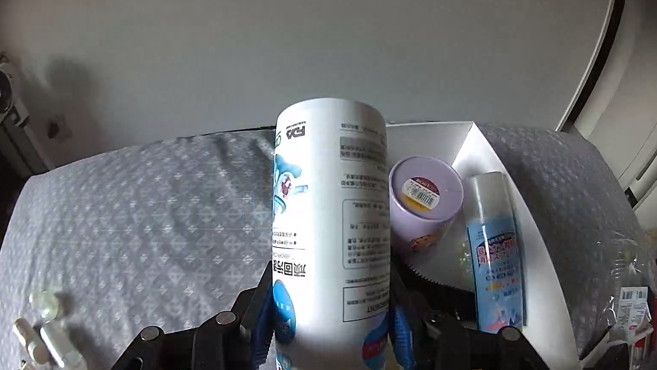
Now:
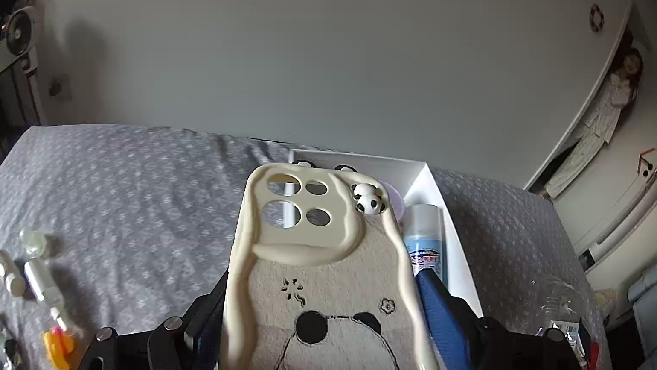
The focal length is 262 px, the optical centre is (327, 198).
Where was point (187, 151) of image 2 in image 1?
[183, 163]
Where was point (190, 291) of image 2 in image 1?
hidden
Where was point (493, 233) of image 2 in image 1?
[550, 190]
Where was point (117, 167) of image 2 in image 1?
[112, 201]
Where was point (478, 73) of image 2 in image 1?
[498, 8]
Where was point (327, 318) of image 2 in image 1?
moved
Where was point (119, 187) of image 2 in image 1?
[116, 224]
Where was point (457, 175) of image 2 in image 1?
[498, 127]
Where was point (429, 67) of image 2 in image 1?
[443, 9]
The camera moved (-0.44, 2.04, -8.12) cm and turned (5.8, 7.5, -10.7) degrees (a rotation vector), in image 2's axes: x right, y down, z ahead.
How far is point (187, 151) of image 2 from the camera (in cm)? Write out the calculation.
Same point in image 1: (183, 163)
Lens distortion: too large to triangulate
Estimated depth: about 39.7 cm
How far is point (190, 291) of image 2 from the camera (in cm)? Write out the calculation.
Same point in image 1: hidden, so can't triangulate
Estimated depth: about 26.9 cm
